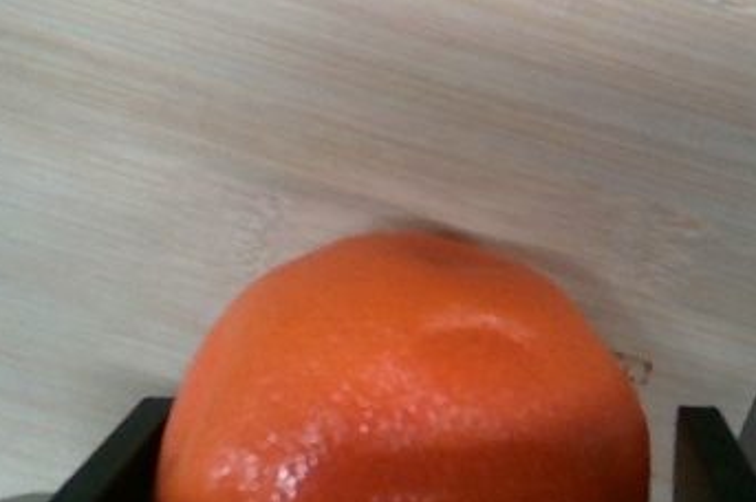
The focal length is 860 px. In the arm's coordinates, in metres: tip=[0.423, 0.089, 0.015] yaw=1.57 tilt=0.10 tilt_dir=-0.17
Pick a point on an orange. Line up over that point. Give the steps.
Orange: at (406, 448)
Going straight down, the gripper lands at: (435, 430)
Gap right in the picture ~ 0.001 m
Gap up in the picture ~ 0.029 m, ignoring height (the point only appears below the landing spot because of the viewpoint)
Picture right, in the arm's axes = (cos(yaw), sin(yaw)) = (cos(1.57), sin(1.57)) = (0.001, 1.000)
Picture up, in the arm's axes = (-sin(yaw), cos(yaw)) = (-1.000, 0.001)
Move = gap right * picture right + gap up * picture up = 0.001 * (0.001, 1.000) + 0.029 * (-1.000, 0.001) = (-0.029, 0.001) m
Goal = tip + move = (0.423, 0.089) + (-0.029, 0.001) = (0.394, 0.090) m
Distance to move = sqrt((-0.029)**2 + 0.001**2) = 0.029 m
Lined up already (within 0.02 m)? 0.029 >= 0.02, so no
